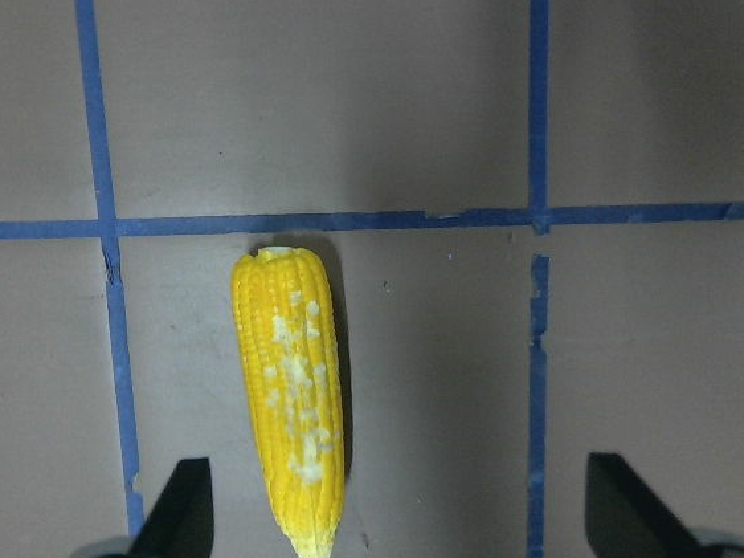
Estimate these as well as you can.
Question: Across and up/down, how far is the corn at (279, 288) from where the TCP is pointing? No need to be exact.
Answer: 46 millimeters to the left and 23 millimeters up

